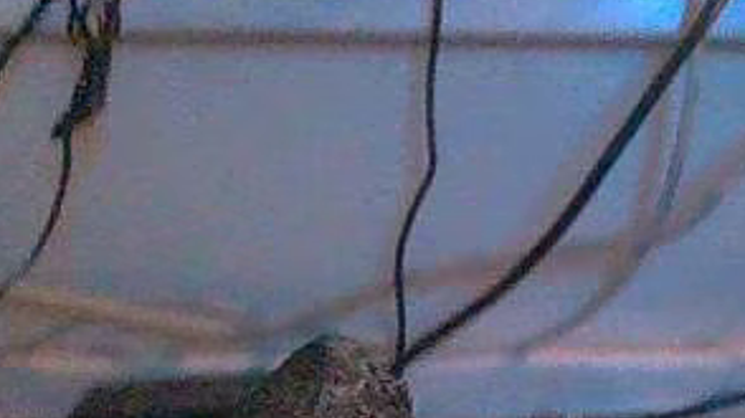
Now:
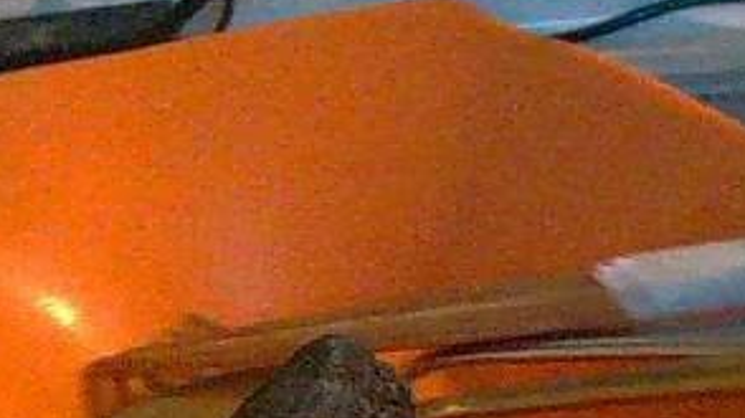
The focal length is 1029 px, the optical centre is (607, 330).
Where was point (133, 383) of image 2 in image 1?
out of view
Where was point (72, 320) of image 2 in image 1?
out of view
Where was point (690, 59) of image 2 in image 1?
out of view
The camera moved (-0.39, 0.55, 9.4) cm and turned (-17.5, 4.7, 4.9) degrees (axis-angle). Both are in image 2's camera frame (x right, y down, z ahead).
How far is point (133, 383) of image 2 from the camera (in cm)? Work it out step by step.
In image 1: out of view, so can't triangulate
Depth ≈ 20.5 cm
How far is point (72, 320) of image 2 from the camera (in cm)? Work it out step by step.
In image 1: out of view, so can't triangulate
Depth ≈ 20.6 cm
